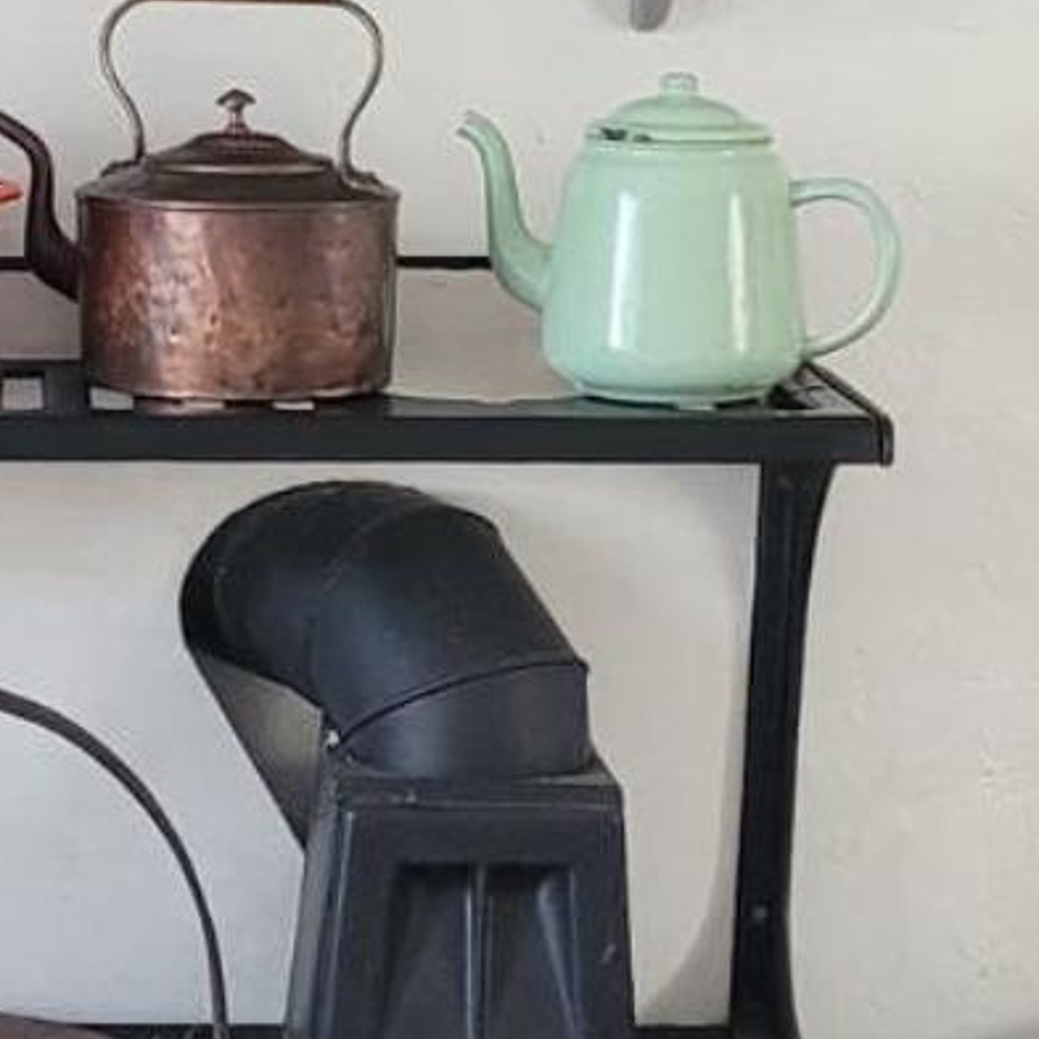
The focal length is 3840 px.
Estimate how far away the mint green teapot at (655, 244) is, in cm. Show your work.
Endpoints: (486, 244), (900, 244)
Real span: about 21.1 cm
Span in the image = 900 - 486 = 414 px
Distance = focal length * real span / span in the image = 3840 * 21.1 / 414 = 195.7 cm
